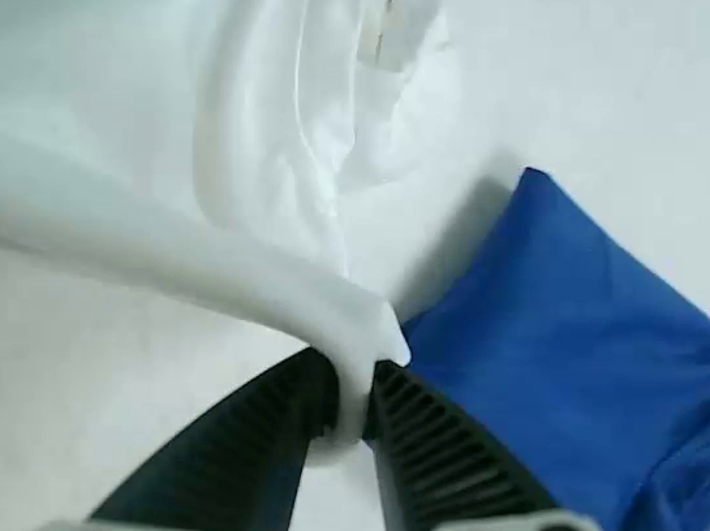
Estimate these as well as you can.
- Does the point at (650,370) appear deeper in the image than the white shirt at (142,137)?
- yep
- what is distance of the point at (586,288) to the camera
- approx. 21.8 cm
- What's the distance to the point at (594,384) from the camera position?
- approx. 22.4 cm
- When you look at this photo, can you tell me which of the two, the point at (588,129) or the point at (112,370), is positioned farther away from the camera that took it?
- the point at (588,129)
